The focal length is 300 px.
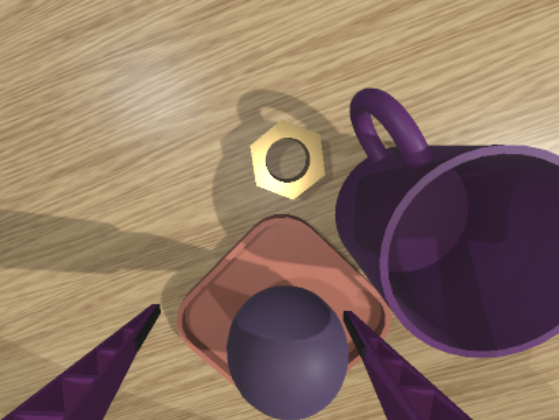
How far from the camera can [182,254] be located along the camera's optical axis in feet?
0.644

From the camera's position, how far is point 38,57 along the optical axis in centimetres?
16.7

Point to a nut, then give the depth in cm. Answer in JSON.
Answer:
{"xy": [314, 160], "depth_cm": 16.7}

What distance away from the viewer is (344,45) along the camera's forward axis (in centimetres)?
17.4

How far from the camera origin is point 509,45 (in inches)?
7.00

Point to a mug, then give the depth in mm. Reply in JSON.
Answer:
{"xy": [471, 235], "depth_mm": 189}

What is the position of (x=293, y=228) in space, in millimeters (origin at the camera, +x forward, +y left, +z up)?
(192, -7, -11)

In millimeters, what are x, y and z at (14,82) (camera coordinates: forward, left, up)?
(169, 163, 78)

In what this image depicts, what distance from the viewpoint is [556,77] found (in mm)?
183

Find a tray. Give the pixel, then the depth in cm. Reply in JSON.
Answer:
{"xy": [269, 265], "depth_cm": 19.7}

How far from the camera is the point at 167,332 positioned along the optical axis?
0.208m

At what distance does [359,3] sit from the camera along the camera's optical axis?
0.556ft

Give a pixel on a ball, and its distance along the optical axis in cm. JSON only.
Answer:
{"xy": [286, 352], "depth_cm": 14.1}

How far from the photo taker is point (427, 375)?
22.2cm
